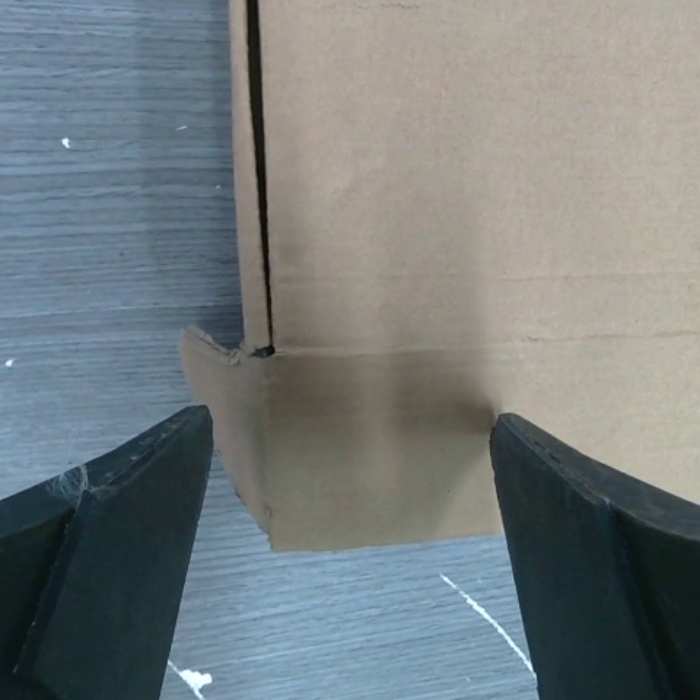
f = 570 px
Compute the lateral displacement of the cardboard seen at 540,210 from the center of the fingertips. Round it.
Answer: Right 5 cm
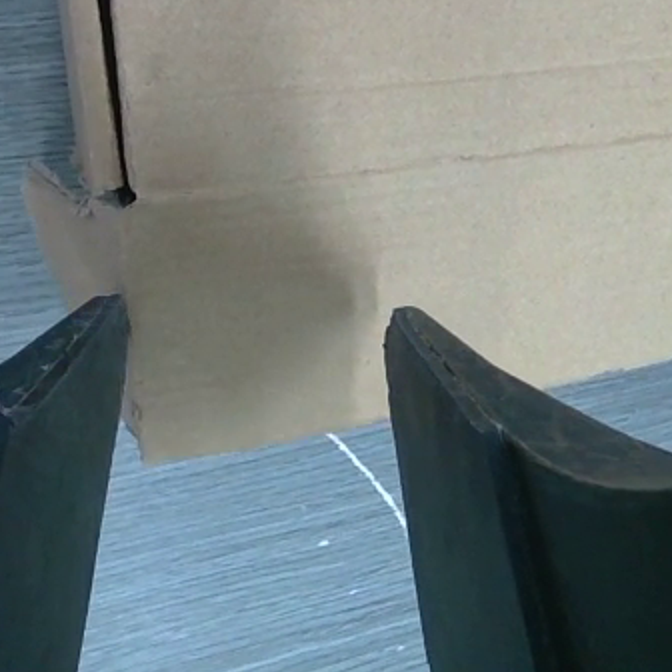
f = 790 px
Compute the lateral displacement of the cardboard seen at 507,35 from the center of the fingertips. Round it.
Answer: Right 5 cm
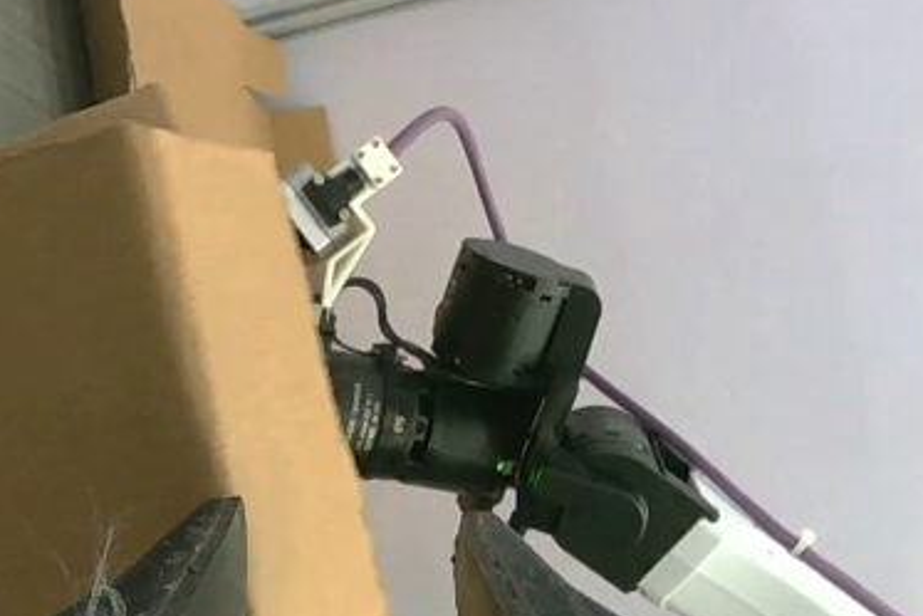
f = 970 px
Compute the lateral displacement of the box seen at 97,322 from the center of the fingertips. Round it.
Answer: Left 5 cm
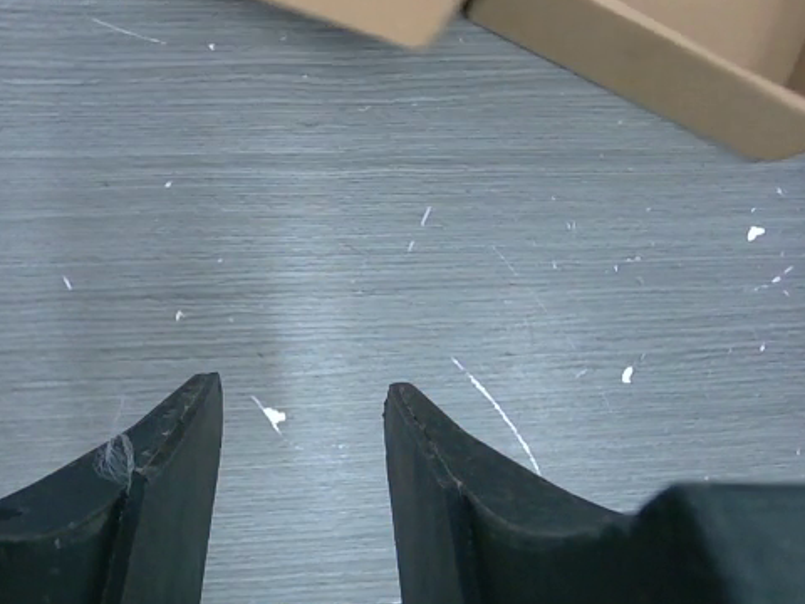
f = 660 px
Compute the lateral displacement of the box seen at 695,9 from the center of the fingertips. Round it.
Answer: Right 21 cm
